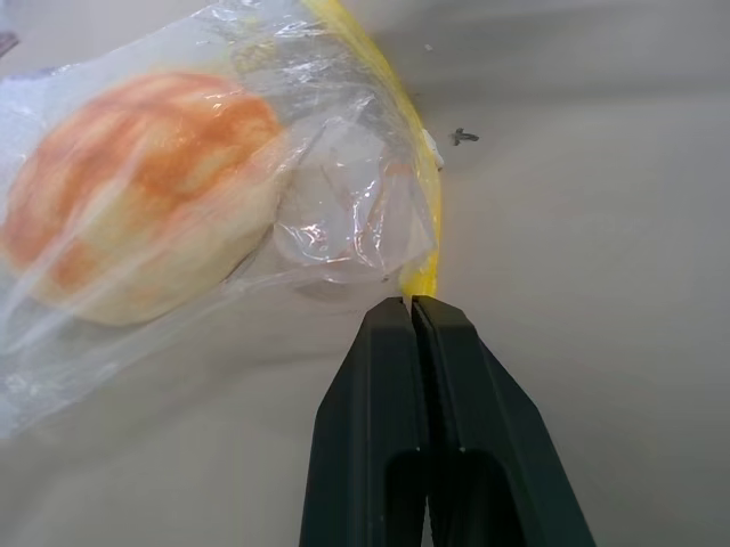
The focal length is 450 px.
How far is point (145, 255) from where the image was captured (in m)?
0.103

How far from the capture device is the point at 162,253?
0.103m

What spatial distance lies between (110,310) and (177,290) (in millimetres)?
17

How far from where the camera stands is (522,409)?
64 mm

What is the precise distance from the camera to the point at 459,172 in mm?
121

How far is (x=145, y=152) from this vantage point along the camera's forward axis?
0.342 ft

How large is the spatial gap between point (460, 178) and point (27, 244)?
4.34 inches

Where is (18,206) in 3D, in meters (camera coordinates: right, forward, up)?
(-0.088, 0.114, 0.019)

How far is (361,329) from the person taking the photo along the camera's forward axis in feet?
0.255

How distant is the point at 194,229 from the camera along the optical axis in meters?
0.103

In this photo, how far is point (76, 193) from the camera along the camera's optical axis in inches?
4.20

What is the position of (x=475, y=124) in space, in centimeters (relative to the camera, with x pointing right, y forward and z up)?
(3.2, 13.1, 4.6)

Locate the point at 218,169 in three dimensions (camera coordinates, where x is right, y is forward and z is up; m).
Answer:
(-0.035, 0.108, 0.027)

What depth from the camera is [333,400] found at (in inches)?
2.66

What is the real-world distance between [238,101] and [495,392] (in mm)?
97

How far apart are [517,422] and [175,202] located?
3.39 inches

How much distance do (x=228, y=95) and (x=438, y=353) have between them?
9.0 cm

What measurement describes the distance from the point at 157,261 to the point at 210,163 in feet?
0.087
